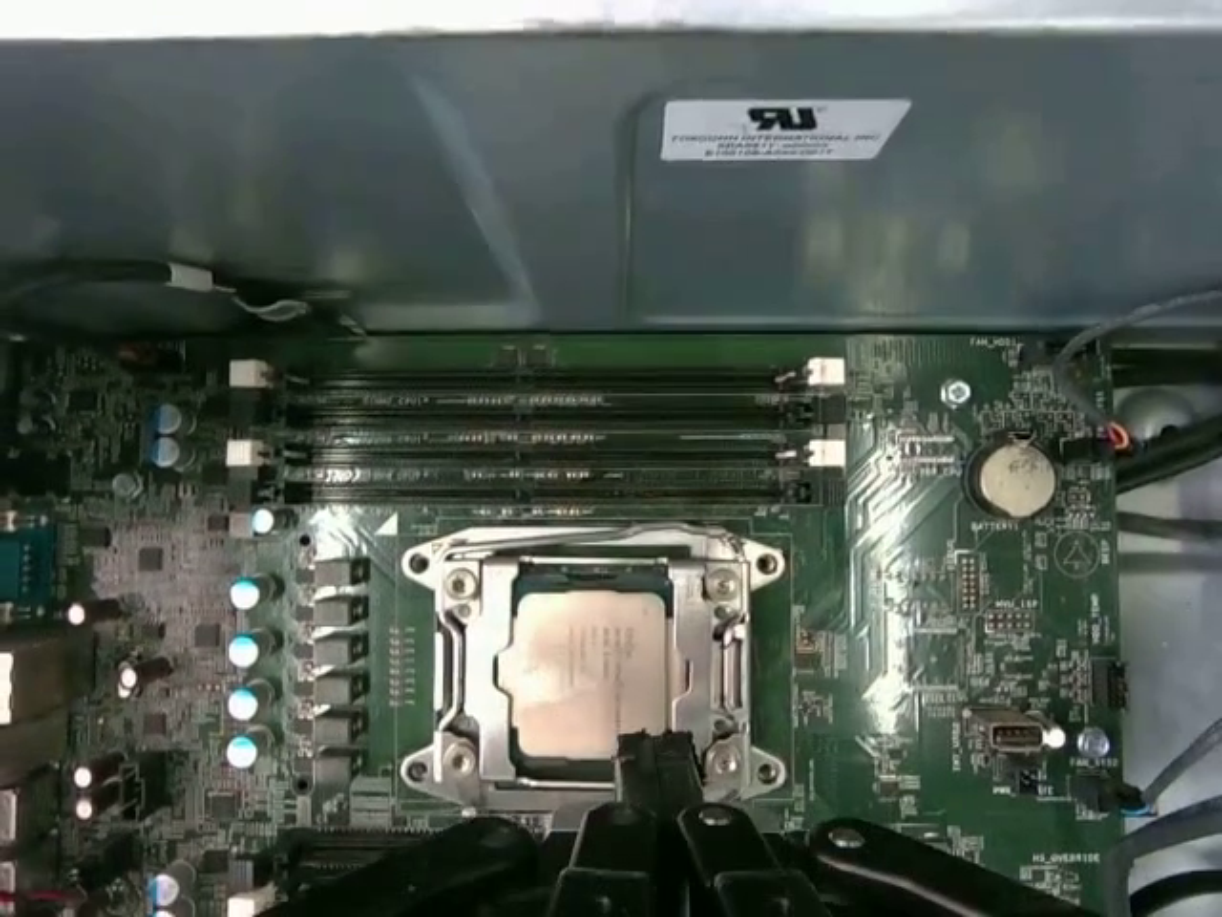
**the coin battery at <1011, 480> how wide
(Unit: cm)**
Around 2 centimeters

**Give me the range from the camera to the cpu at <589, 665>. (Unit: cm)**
Around 20 centimeters

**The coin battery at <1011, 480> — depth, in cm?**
Around 20 centimeters

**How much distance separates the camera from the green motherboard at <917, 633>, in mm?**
Around 204 millimeters

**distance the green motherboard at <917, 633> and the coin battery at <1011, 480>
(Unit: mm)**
Around 48 millimeters

